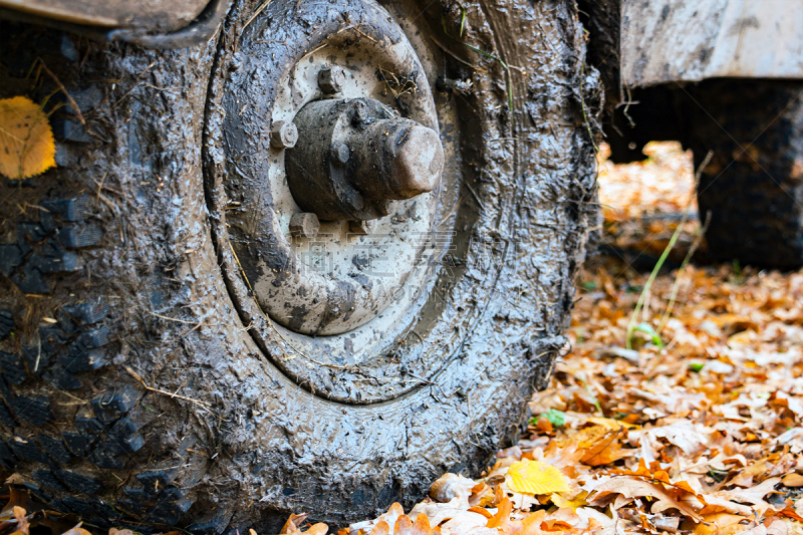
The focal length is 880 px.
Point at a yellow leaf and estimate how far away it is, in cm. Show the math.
Location: (535, 478)
Edges: (507, 474), (567, 484)
Size in pixels = sqrt((567 - 507)^2 + (484 - 474)^2) = 61 px
True size ≈ 5.3 cm
Depth = focal length * true size / size in pixels = 880 * 5.3 / 61 = 76.5 cm
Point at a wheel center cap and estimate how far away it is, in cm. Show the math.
Location: (358, 159)
Edges: (286, 161), (443, 157)
Size in pixels = sqrt((443 - 286)^2 + (161 - 157)^2) = 157 px
True size ≈ 13.0 cm
Depth = focal length * true size / size in pixels = 880 * 13.0 / 157 = 72.9 cm
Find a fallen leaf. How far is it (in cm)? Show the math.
Location: (644, 491)
Edges: (602, 483), (702, 517)
Size in pixels = sqrt((702 - 602)^2 + (517 - 483)^2) = 106 px
True size ≈ 9.0 cm
Depth = focal length * true size / size in pixels = 880 * 9.0 / 106 = 74.7 cm
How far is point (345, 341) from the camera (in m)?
0.787
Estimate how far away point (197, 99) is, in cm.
60.2
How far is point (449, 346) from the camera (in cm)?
82.5
